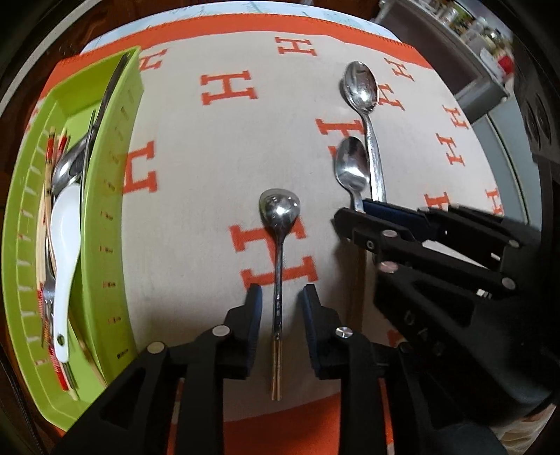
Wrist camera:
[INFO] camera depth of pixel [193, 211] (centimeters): 13.1
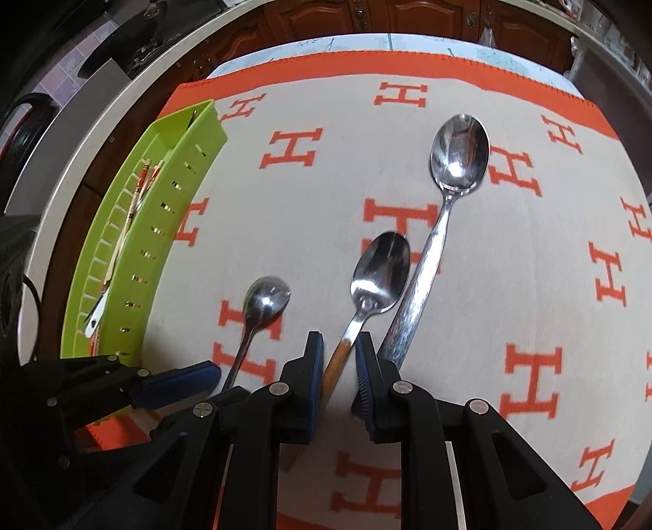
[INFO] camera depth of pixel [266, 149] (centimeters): 18.8
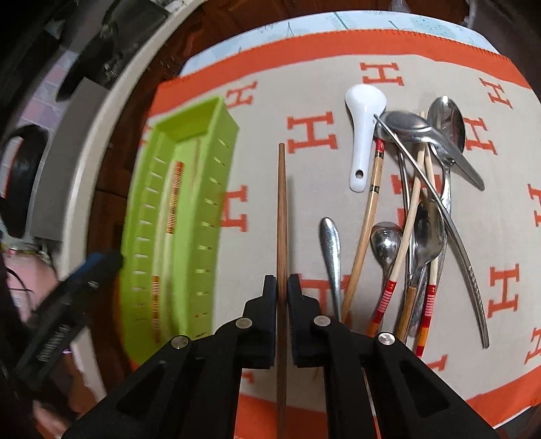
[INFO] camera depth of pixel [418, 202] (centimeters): 13.0
